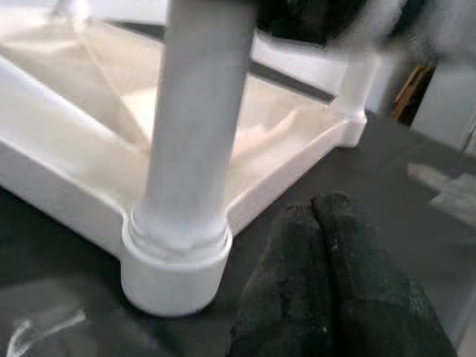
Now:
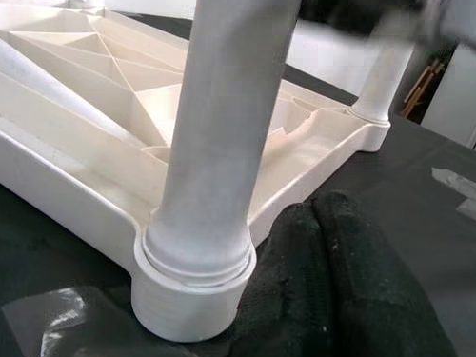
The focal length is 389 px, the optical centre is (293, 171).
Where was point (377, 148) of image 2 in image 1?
[355, 144]
